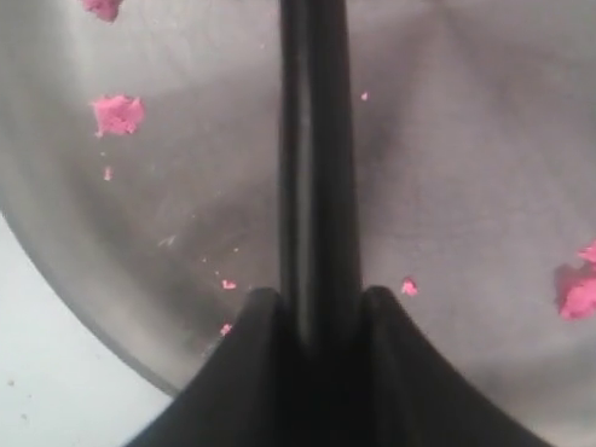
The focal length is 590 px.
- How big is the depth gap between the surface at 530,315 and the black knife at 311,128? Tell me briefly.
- Depth difference is 6.1 cm.
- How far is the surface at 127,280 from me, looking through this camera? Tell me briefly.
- The depth is 17.5 cm.
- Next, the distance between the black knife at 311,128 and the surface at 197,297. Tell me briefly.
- Estimated: 8.5 cm.
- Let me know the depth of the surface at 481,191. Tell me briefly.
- Around 16.4 cm.
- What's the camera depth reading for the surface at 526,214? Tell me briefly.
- Somewhere near 16.4 cm.
